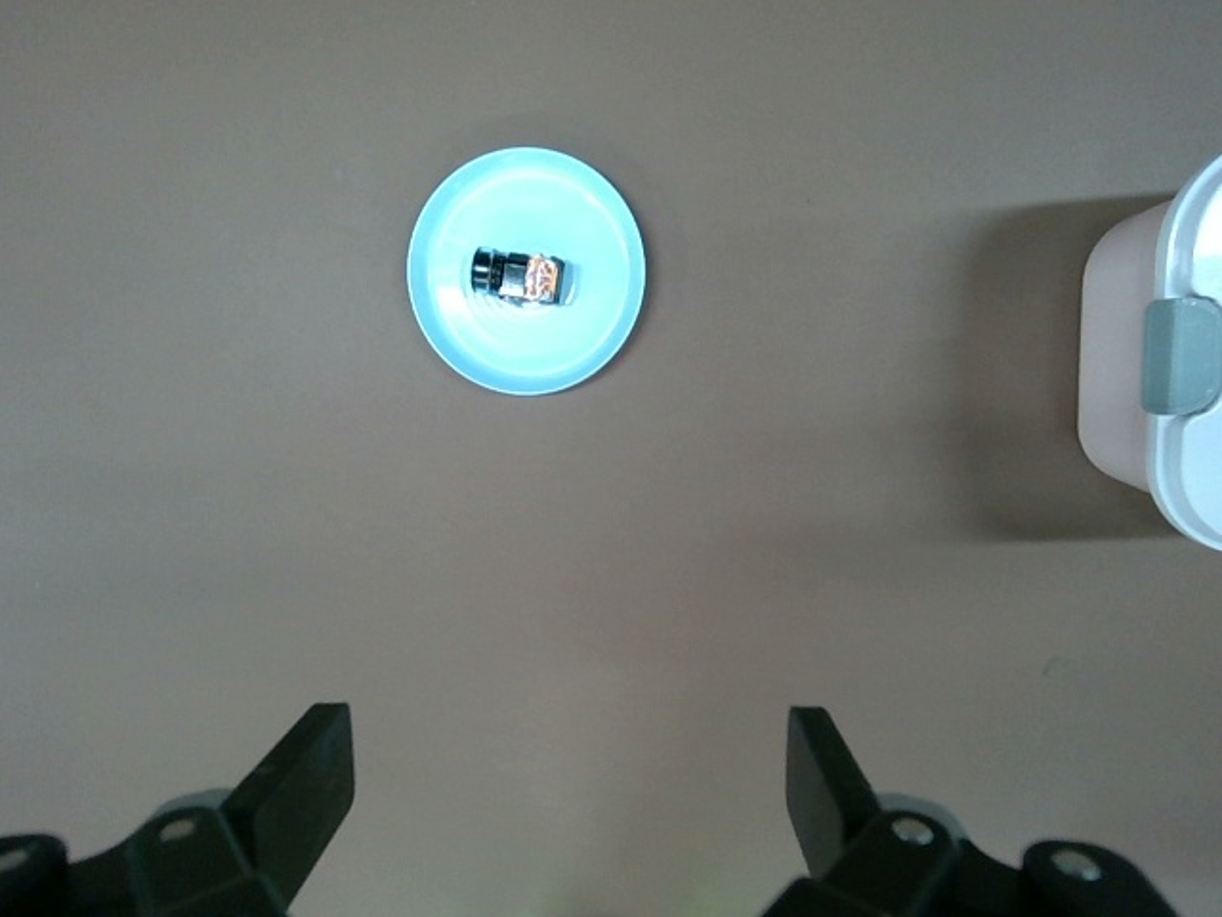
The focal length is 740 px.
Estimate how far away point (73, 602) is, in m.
0.660
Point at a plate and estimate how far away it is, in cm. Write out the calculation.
Pixel: (524, 199)
Edges: (526, 148), (526, 394)
Apparent size = 394 - 148 = 246 px
True size ≈ 18.6 cm
Depth = focal length * true size / apparent size = 740 * 18.6 / 246 = 56.0 cm
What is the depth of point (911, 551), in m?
0.595
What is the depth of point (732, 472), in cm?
59.7
